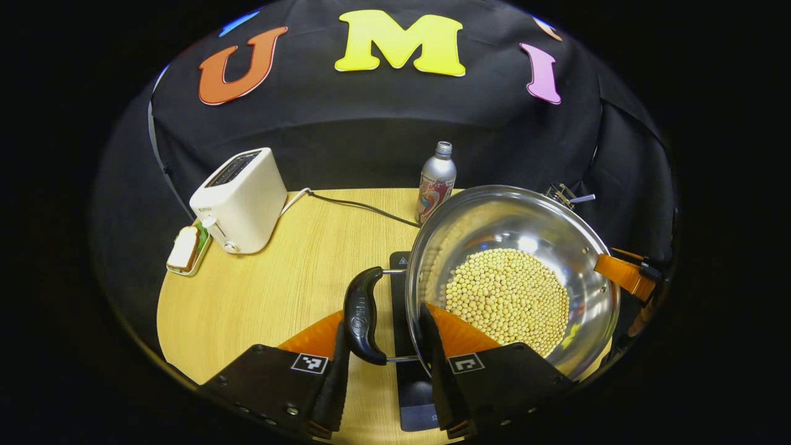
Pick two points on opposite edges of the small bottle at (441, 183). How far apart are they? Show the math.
Physical size ≈ 6.0 cm
Opposite edges: (420, 180), (453, 186)
Size in pixels = √((453 - 420)² + (186 - 180)²) = 34 px
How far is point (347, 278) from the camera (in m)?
0.324
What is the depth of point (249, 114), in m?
0.360
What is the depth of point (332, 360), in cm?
7.3
